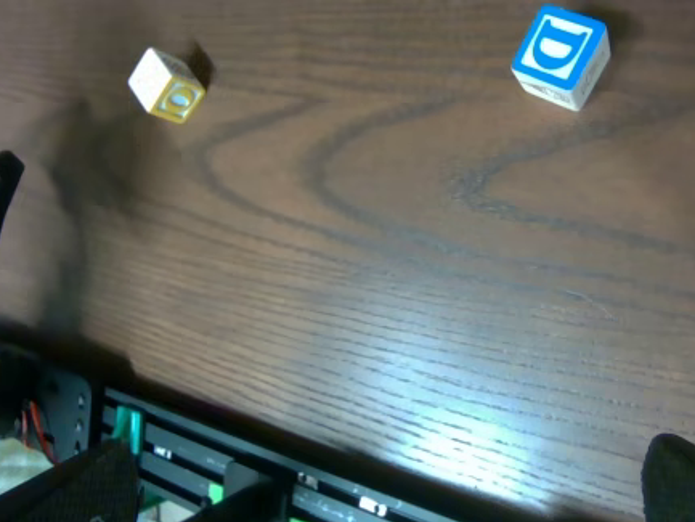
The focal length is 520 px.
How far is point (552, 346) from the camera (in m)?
0.248
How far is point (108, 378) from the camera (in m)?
0.398
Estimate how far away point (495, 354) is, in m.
0.260
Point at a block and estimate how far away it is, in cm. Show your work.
Pixel: (164, 82)
Edges: (151, 113), (182, 61)
Span in the image = sqrt((182 - 151)**2 + (113 - 61)**2) = 61 px
Physical span ~ 4.0 cm
Depth = focal length * physical span / span in the image = 520 * 4.0 / 61 = 34.1 cm
